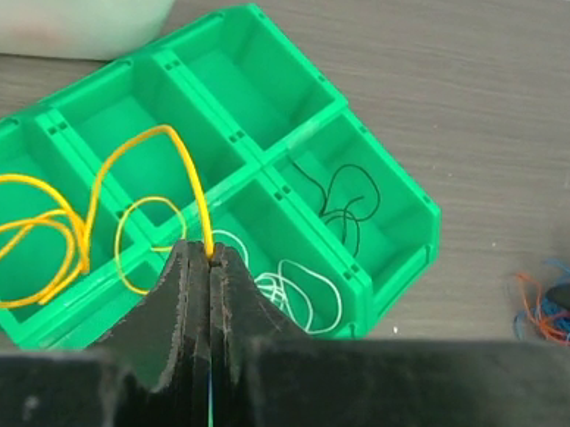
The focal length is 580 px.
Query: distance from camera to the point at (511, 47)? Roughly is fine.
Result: 82 cm
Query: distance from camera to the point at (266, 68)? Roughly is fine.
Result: 59 cm
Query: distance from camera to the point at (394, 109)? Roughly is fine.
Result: 69 cm
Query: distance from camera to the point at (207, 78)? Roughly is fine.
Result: 60 cm
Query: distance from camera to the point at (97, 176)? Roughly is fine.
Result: 43 cm
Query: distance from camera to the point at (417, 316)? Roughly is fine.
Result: 60 cm
